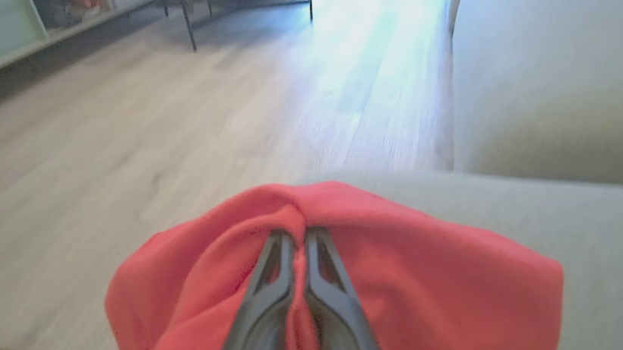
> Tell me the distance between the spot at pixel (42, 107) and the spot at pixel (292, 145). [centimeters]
Around 101.8 cm.
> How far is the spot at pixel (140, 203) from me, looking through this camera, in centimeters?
88.3 cm from the camera.
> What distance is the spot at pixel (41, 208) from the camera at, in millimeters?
I'd say 893 mm.
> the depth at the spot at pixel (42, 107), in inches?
Maybe 52.4 in.
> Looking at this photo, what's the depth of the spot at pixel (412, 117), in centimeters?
I'd say 109.0 cm.
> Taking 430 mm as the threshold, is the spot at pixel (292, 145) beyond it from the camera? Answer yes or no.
yes
